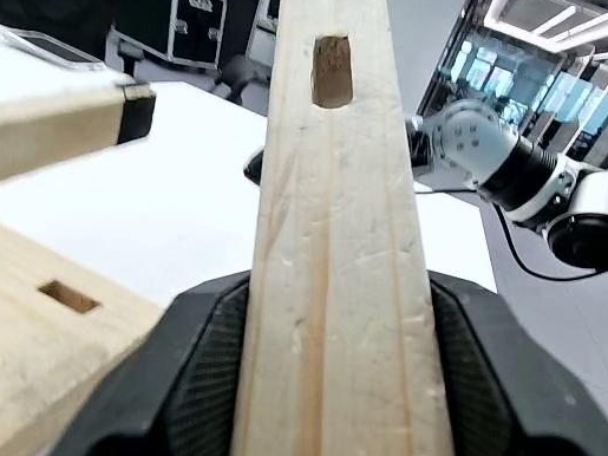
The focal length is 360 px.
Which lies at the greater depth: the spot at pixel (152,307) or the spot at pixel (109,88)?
The spot at pixel (152,307)

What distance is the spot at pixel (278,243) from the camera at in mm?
84 mm

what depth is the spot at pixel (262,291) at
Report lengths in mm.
78 mm

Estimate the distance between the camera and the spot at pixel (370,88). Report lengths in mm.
109 mm

